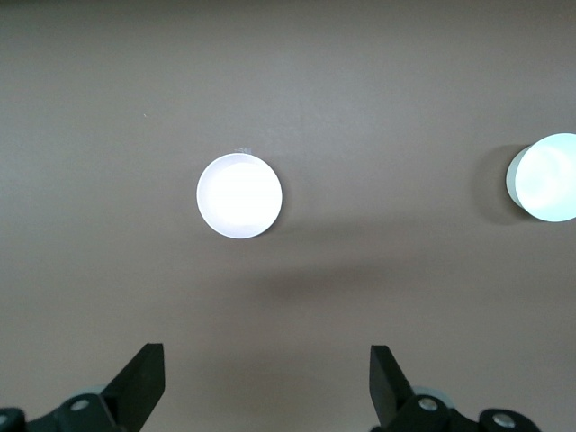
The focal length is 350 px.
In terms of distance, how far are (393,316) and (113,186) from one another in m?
0.48

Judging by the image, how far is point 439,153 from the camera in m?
0.51

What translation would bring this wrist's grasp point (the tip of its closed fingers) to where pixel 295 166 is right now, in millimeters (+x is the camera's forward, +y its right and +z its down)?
(355, 18, -141)

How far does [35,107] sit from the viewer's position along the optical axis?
1.703 feet

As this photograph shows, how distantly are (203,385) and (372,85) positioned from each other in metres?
0.54

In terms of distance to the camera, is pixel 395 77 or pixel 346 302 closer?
pixel 395 77

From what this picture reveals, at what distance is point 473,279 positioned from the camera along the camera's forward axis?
52.9 cm

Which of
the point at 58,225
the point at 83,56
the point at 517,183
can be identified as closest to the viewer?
the point at 517,183

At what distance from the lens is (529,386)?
1.798 ft

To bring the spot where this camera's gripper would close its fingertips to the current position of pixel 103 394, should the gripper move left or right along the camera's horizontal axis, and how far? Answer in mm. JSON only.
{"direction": "left", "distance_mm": 51}

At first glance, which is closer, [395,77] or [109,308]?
[395,77]

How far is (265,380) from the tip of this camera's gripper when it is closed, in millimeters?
447

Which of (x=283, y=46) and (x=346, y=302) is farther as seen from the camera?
(x=346, y=302)

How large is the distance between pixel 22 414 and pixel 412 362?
55.2cm

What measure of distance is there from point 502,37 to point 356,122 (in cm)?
23.2

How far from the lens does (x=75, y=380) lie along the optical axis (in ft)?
1.89

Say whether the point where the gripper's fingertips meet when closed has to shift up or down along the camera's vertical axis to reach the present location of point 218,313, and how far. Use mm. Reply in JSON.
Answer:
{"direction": "down", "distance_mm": 86}

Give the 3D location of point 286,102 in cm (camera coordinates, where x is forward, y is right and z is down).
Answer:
(50.8, -0.6, -17.2)

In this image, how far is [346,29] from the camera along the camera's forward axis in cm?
49.1

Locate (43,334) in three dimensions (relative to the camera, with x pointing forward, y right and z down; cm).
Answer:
(56.7, -40.5, 18.8)

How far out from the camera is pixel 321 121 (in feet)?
1.67

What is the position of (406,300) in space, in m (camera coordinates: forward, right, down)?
(0.537, 0.178, 0.124)

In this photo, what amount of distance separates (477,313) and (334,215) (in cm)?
27.0

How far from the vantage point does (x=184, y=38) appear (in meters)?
0.50

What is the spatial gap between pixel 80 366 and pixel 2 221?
264 millimetres

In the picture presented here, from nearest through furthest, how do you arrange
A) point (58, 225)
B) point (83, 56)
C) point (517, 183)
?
point (517, 183) < point (83, 56) < point (58, 225)

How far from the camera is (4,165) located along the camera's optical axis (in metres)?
0.53
